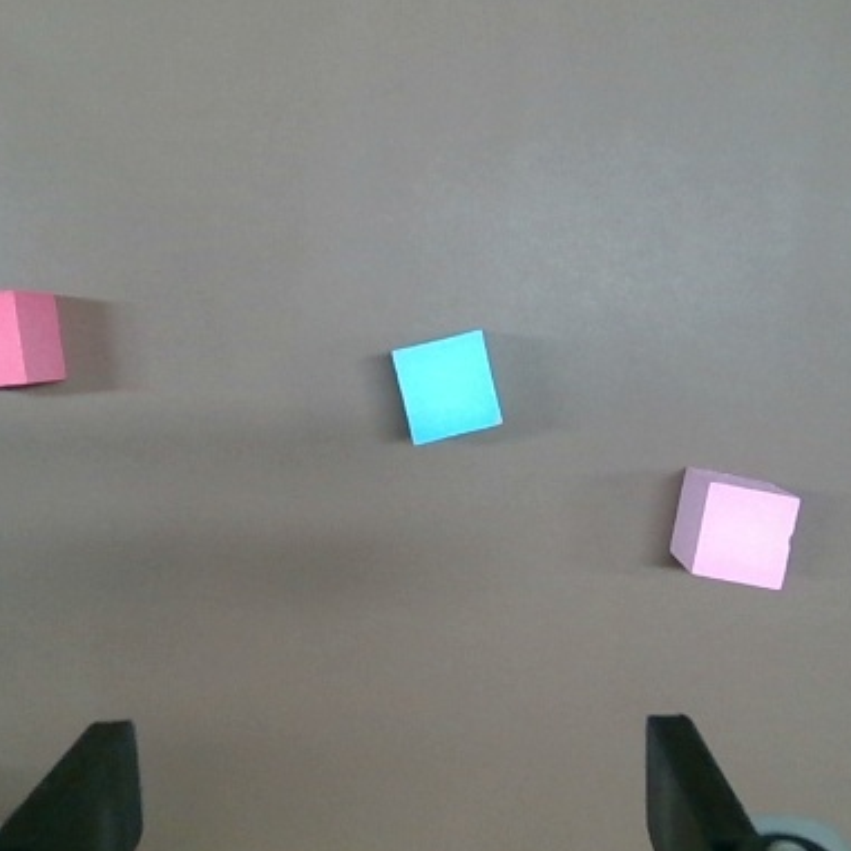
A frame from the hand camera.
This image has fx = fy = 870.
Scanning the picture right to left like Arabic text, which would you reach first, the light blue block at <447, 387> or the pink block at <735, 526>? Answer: The pink block
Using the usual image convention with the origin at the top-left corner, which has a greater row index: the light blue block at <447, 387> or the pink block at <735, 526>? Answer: The pink block
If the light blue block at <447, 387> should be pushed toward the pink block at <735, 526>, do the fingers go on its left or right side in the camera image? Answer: Left
